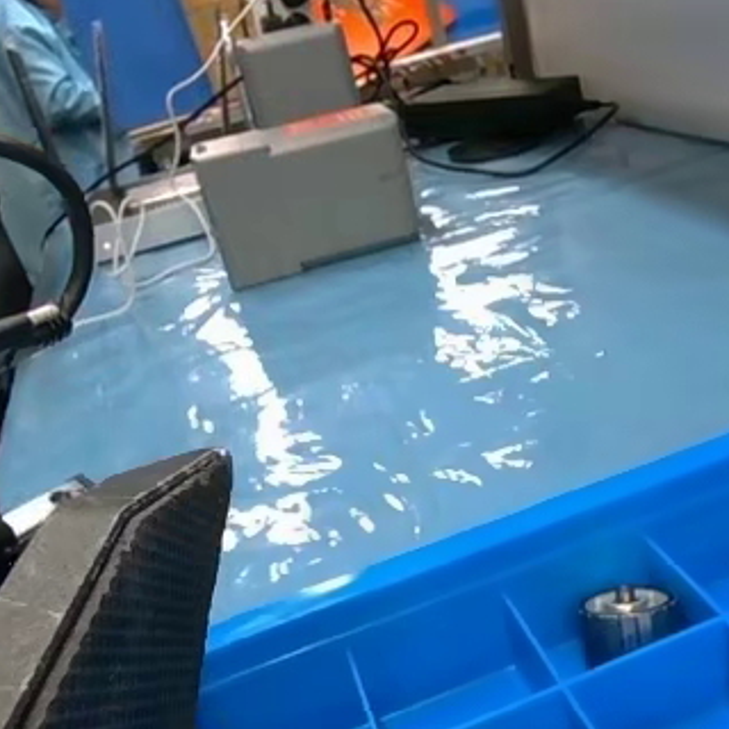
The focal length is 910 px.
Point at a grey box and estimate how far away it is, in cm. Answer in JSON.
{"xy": [324, 165], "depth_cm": 76.0}
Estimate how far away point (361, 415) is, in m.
0.524
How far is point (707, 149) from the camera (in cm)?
86.0
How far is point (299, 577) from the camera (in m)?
0.395
